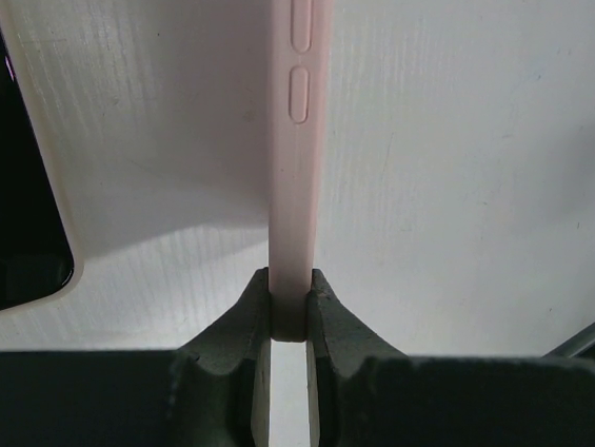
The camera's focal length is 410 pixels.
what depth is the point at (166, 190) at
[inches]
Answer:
Around 6.1 inches.
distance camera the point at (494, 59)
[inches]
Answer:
I'd say 8.5 inches.
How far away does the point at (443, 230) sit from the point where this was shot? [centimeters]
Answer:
25.5 centimeters from the camera.
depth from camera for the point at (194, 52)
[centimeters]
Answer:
Around 13.9 centimeters.
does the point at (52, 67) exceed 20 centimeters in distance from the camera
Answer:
nope
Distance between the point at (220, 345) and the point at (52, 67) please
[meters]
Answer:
The distance is about 0.099 meters.
